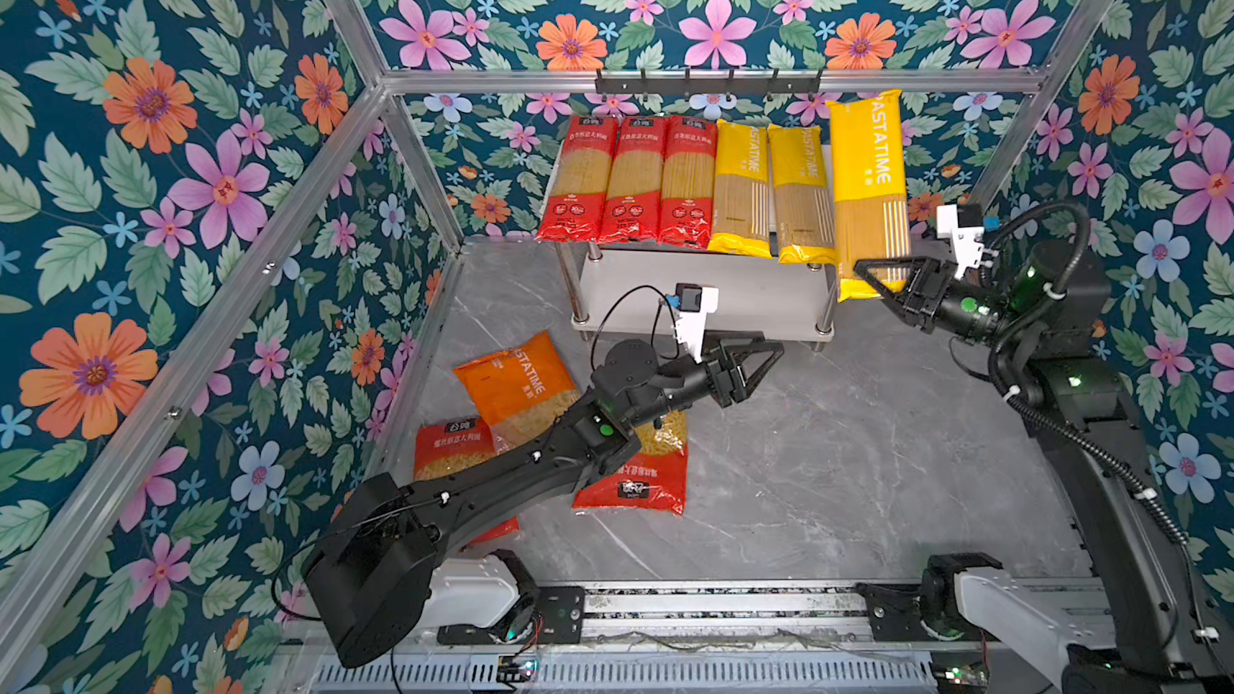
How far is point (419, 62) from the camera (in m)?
0.939
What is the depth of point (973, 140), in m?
1.066
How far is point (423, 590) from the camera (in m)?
0.442
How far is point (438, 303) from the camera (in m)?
1.185
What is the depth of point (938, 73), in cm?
95.0
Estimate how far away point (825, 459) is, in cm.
91.1
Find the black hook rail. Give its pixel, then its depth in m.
(644, 87), 0.938 m
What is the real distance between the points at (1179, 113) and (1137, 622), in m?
0.670
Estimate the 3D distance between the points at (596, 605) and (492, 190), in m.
0.839
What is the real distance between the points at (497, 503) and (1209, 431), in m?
0.885
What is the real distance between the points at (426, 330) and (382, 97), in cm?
47.5
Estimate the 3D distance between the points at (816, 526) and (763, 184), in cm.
54.4
